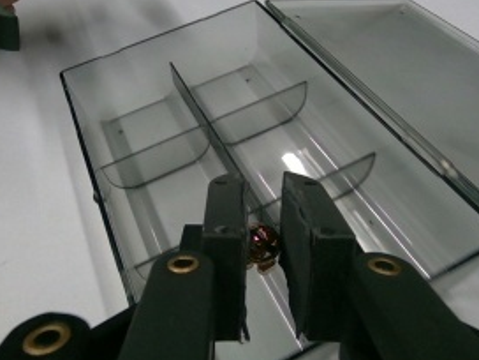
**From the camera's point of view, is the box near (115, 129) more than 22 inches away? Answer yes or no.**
no

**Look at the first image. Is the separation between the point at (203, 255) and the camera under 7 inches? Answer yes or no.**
yes

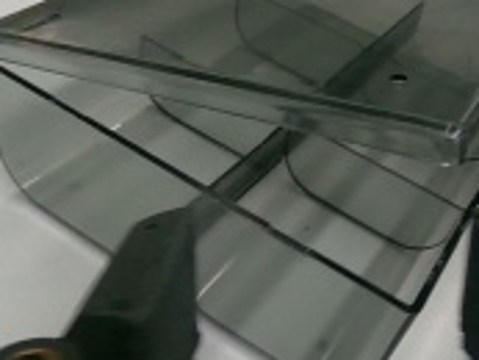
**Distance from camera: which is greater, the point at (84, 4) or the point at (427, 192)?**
point at (427, 192)

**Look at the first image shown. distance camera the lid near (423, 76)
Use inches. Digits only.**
9.5

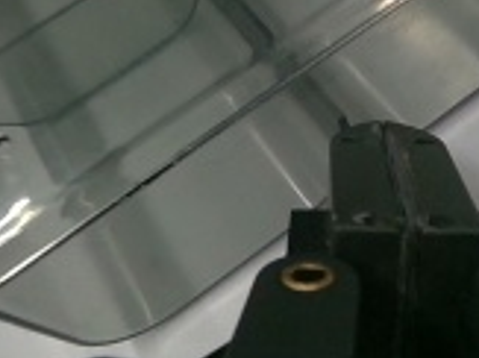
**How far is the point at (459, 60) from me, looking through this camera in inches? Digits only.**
4.7

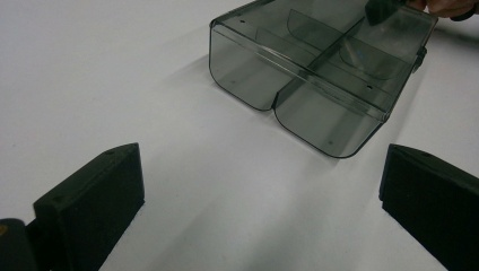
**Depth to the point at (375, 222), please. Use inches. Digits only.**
5.6

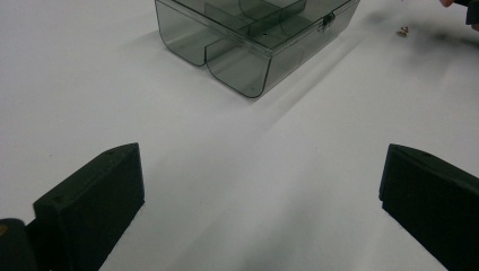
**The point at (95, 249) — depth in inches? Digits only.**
2.4

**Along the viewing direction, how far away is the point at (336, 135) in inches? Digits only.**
7.6

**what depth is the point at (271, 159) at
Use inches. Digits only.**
6.8

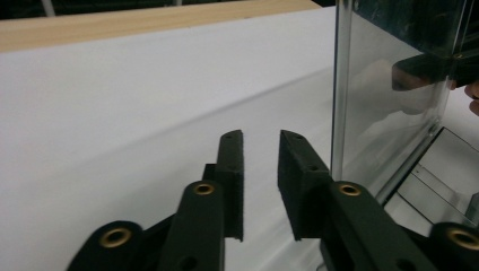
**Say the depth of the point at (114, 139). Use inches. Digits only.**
7.3

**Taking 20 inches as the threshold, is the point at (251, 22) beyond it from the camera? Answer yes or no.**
no

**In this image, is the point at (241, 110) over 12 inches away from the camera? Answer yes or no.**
no

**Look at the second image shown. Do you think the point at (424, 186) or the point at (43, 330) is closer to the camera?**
point at (43, 330)

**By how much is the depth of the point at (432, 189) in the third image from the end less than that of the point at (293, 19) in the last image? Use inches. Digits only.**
14.0

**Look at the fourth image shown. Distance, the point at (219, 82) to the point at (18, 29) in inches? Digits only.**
7.2

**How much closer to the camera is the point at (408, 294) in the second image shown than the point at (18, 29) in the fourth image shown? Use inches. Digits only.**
1.4

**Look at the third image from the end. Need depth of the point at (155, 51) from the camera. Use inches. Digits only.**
8.6

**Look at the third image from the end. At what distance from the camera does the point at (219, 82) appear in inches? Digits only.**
7.7

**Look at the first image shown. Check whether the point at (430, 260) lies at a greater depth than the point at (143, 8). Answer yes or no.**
no

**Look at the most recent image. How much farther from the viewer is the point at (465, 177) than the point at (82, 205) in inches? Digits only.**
4.0

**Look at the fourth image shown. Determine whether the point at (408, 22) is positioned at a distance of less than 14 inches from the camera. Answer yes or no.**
yes

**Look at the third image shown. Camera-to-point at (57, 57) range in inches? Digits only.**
6.8

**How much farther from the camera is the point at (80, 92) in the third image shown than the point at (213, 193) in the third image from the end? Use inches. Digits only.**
0.9

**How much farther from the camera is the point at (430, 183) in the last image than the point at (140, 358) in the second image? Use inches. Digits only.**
6.4

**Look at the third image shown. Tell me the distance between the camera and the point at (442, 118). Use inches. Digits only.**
5.2

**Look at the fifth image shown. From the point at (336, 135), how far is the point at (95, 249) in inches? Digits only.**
6.9

